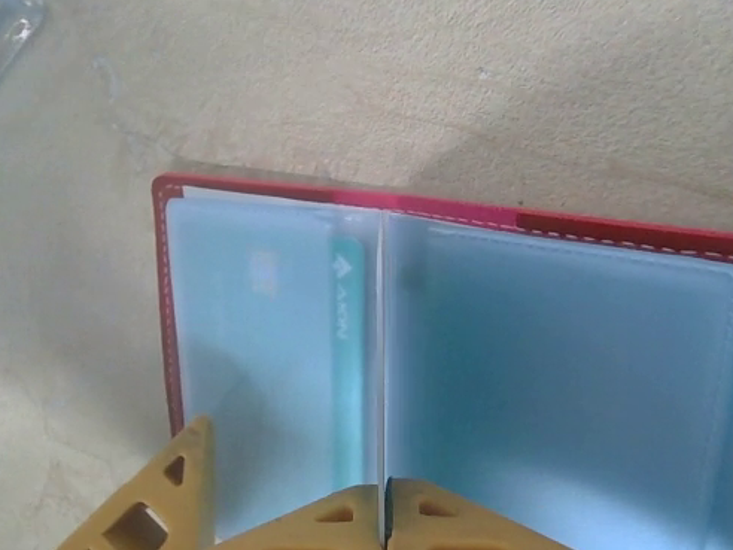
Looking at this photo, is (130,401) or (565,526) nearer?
(565,526)

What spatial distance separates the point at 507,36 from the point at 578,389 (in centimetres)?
6.3

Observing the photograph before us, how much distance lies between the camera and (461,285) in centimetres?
11.0

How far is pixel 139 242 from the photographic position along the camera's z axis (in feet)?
0.589

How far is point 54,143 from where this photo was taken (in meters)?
0.197

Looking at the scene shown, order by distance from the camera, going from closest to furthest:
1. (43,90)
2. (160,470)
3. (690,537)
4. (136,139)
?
(690,537), (160,470), (136,139), (43,90)

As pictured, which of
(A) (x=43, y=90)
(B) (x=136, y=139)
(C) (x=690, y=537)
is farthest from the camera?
(A) (x=43, y=90)

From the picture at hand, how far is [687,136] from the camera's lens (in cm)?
8.9

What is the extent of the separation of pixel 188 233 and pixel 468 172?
7.4 cm

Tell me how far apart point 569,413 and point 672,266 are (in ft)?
0.102

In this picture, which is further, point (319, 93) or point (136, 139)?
point (136, 139)

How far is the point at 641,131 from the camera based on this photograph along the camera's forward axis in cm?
9.3

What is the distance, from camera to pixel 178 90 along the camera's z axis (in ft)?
0.513

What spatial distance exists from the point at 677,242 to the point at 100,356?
186 mm

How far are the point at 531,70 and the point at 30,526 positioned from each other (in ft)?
0.987

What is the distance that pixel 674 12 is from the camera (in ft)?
0.288

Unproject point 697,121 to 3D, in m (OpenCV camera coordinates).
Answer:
(0.051, -0.023, 0.088)

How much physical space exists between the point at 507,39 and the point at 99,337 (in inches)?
6.58

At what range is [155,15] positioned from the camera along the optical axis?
156mm

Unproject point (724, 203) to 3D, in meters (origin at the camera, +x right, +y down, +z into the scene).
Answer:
(0.055, -0.011, 0.088)

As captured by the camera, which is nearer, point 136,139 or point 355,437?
point 355,437

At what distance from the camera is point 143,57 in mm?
162

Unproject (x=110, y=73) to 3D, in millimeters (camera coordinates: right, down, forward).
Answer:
(-73, -57, 172)
